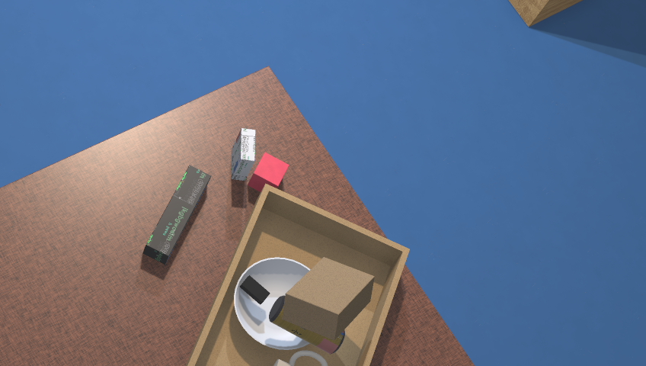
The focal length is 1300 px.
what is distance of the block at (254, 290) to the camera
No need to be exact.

2.4 m

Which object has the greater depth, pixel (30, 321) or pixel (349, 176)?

Pixel (349, 176)

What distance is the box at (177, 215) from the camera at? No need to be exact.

2.4 m

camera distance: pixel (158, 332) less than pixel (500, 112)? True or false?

True

